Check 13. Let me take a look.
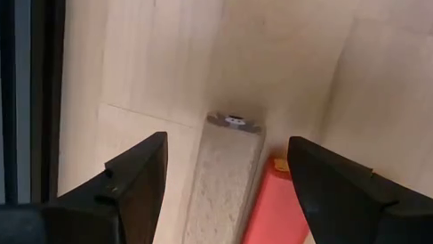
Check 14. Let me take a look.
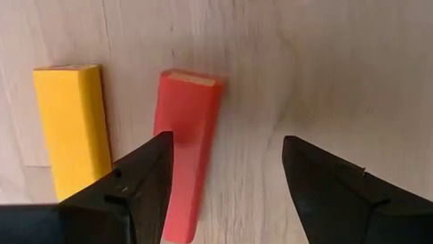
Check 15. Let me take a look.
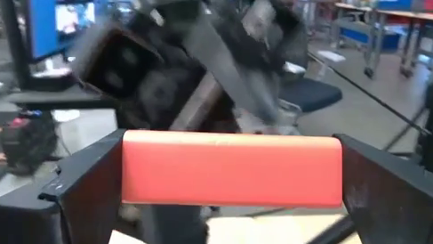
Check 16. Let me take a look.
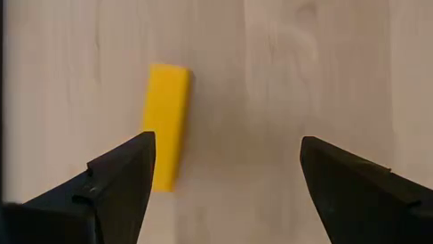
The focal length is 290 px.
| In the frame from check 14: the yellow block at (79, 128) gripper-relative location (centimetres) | left 6, then up 0, then forward 1 |
